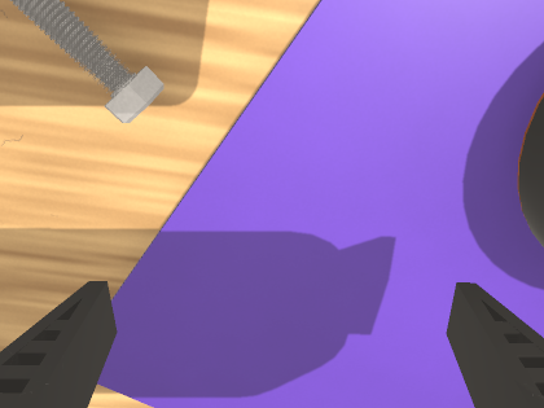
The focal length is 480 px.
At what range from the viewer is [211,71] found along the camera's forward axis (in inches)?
4.44

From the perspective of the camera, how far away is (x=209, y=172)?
0.124 metres

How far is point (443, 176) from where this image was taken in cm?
12.4

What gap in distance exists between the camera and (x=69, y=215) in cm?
13.4

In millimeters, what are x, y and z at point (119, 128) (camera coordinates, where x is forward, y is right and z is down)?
(120, -38, -19)

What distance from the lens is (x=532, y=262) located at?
138 millimetres

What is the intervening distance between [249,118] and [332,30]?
0.028 metres

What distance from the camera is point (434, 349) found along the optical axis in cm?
15.6

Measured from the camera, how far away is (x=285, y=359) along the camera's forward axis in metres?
0.159

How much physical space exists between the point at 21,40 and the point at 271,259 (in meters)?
0.083

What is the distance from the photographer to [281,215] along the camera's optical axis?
0.131 m

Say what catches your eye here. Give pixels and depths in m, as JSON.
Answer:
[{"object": "bolt", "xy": [86, 48], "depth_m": 0.102}]

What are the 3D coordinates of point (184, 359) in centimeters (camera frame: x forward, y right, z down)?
(16.0, -2.9, 5.1)

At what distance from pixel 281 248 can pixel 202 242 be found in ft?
0.073
